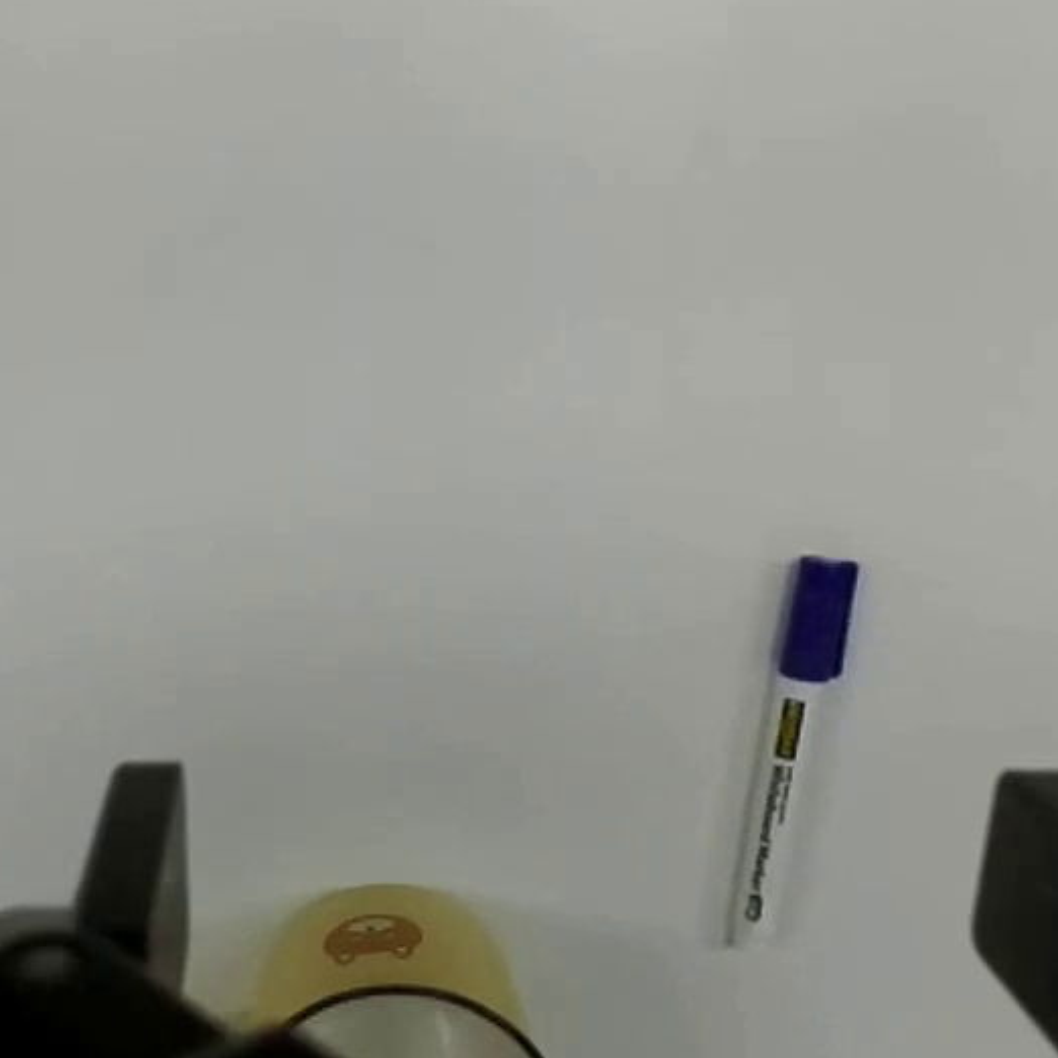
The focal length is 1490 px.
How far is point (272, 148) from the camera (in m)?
0.435
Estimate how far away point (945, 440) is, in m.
0.456
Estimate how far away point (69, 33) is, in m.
0.426
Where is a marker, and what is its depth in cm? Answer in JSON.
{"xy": [823, 580], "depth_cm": 45.6}
